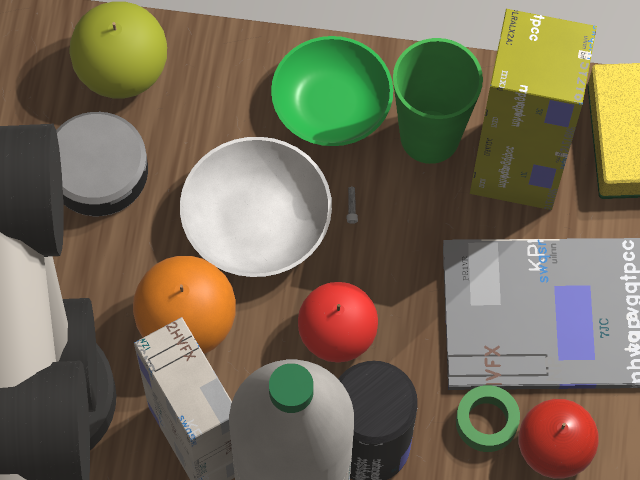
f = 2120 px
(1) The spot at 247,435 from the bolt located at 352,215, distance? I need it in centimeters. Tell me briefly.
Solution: That's roughly 37 cm.
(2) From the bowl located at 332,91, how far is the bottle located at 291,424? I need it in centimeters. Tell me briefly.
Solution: Best guess: 47 cm.
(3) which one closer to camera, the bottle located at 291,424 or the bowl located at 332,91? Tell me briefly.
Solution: The bottle is closer.
